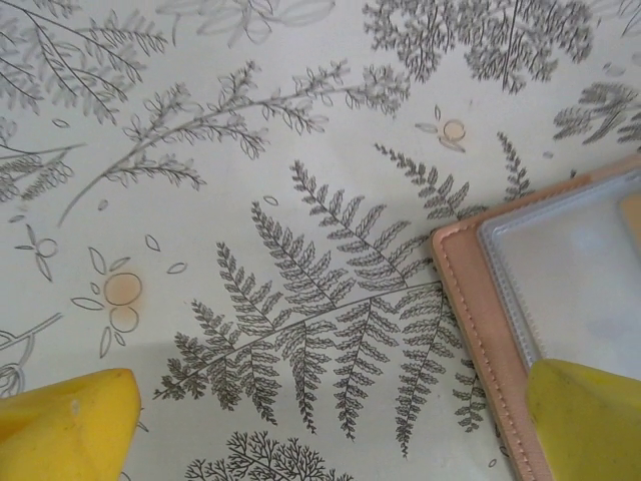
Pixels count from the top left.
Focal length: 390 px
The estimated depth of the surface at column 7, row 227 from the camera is 13.3 cm.
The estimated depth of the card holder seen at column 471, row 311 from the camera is 12.2 cm.
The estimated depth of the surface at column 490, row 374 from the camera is 12.1 cm.
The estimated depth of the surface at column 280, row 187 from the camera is 13.4 cm.
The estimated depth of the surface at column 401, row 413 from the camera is 12.7 cm.
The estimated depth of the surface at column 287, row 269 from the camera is 13.1 cm.
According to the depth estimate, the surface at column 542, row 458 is 11.7 cm from the camera.
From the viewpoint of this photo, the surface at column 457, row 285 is 12.4 cm away.
